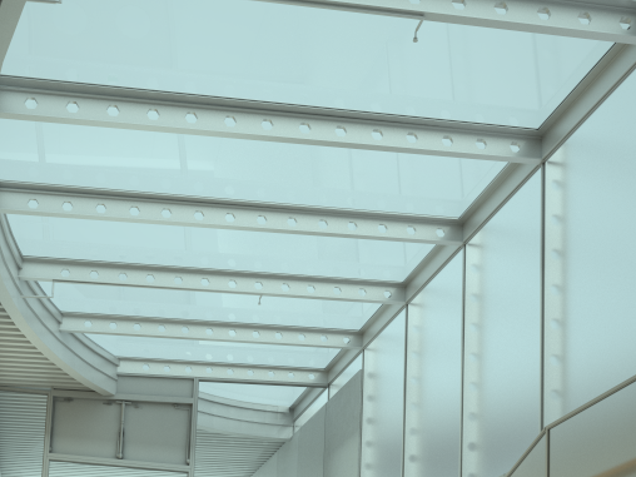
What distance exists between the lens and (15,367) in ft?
44.9

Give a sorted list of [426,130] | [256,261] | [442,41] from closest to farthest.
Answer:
1. [442,41]
2. [426,130]
3. [256,261]

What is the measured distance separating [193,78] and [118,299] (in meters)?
4.83

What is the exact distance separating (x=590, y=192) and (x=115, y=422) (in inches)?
324

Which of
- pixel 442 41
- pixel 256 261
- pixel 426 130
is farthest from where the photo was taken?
pixel 256 261

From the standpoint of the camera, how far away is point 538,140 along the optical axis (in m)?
9.66

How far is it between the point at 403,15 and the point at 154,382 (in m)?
8.55

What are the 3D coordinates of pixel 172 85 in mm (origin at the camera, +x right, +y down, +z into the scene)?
(-1105, -1087, 8739)

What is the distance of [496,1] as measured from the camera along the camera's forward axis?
7.86 metres

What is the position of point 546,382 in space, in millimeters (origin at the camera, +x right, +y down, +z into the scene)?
(1839, 1123, 8690)

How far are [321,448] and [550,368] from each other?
23.1ft

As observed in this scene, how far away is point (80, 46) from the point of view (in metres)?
8.23

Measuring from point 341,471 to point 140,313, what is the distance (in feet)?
11.1

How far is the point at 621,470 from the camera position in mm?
4238

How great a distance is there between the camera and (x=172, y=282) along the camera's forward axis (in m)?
12.0

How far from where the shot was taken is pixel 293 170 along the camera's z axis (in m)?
10.1

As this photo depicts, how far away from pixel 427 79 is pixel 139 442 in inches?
304

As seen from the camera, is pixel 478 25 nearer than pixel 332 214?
Yes

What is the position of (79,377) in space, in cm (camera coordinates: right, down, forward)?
(-309, 172, 1388)

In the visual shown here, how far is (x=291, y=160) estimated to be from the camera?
390 inches

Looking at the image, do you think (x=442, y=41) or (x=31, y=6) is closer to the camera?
(x=31, y=6)

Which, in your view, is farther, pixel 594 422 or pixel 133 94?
pixel 133 94

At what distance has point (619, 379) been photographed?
7580 millimetres
